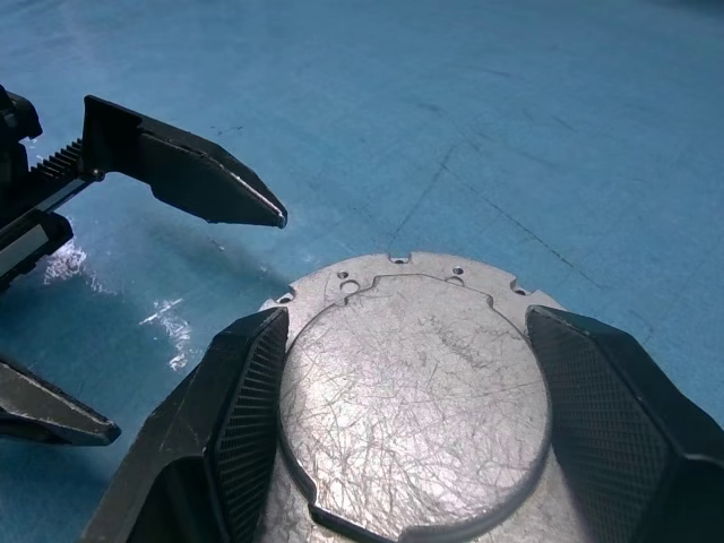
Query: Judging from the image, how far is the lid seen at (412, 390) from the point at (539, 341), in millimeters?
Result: About 32 mm
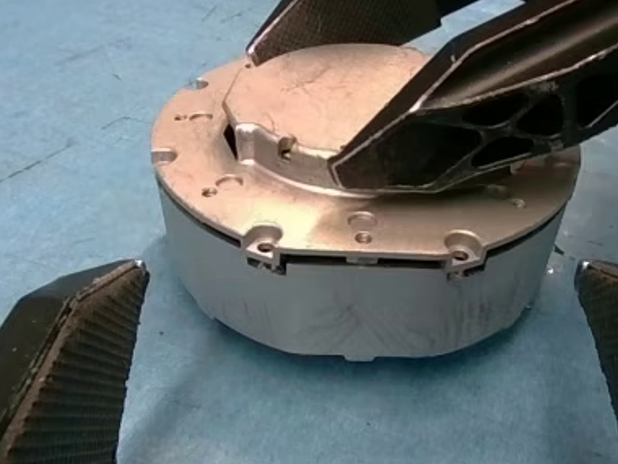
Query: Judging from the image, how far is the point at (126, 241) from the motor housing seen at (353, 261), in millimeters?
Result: About 78 mm
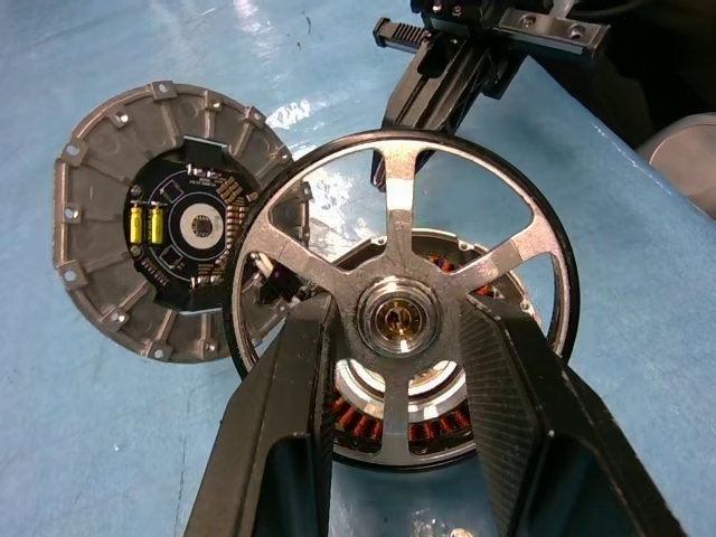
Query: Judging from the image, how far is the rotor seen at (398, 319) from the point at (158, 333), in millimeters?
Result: About 79 mm
